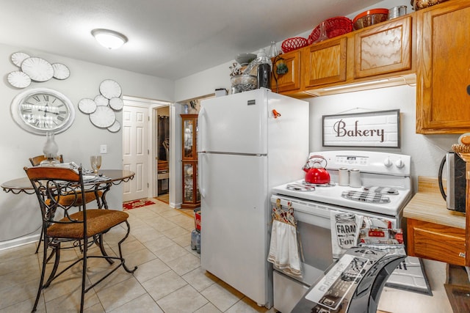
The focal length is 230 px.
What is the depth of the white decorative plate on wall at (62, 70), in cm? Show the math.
Endpoints: (53, 72), (70, 72)
Physical size ≈ 21.5 cm
Size in the image = 70 − 53 = 17 px
Distance = focal length × physical size ÷ size in the image = 230 × 21.5 ÷ 17 = 290.9 cm
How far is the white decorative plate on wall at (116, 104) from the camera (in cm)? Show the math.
Endpoints: (108, 104), (124, 104)
Physical size ≈ 22.5 cm
Size in the image = 124 − 108 = 16 px
Distance = focal length × physical size ÷ size in the image = 230 × 22.5 ÷ 16 = 323.4 cm
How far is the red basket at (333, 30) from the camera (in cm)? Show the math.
Endpoints: (308, 37), (352, 23)
Physical size ≈ 36.5 cm
Size in the image = √((352 − 308)² + (37 − 23)²) = 46 px
Distance = focal length × physical size ÷ size in the image = 230 × 36.5 ÷ 46 = 182.5 cm
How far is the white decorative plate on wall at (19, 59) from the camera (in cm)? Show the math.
Endpoints: (25, 52), (13, 64)
Physical size ≈ 19.1 cm
Size in the image = √((25 − 13)² + (64 − 52)²) = 17 px
Distance = focal length × physical size ÷ size in the image = 230 × 19.1 ÷ 17 = 258.4 cm
